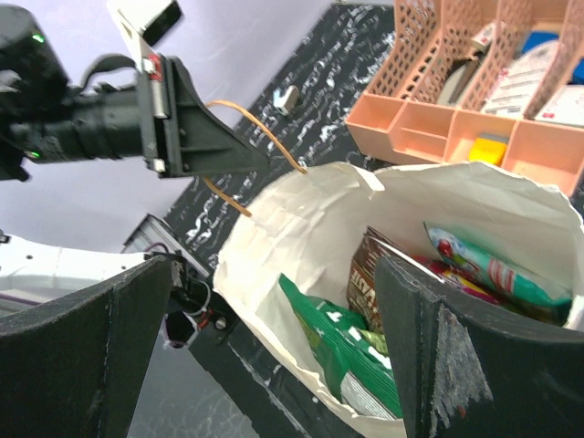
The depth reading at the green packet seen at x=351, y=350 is 291 mm.
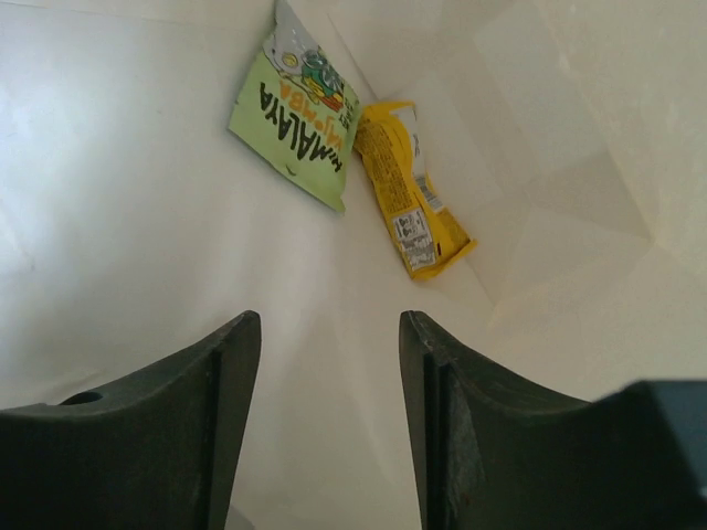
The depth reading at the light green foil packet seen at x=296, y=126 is 245 mm.
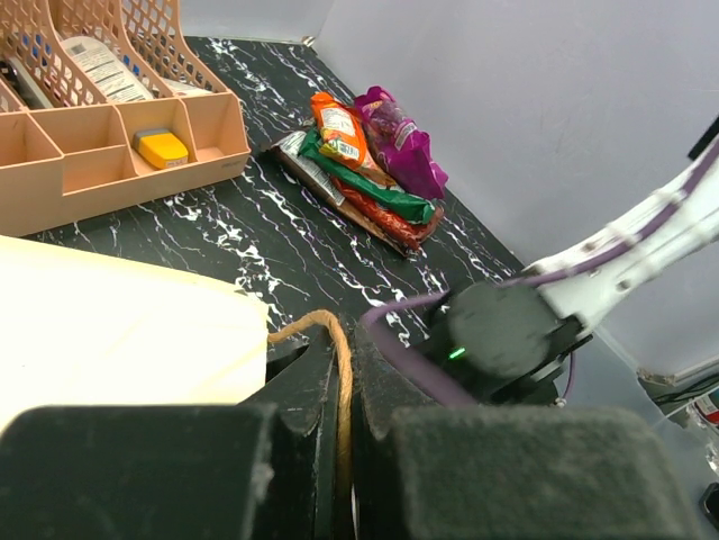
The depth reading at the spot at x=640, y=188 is 714 mm.
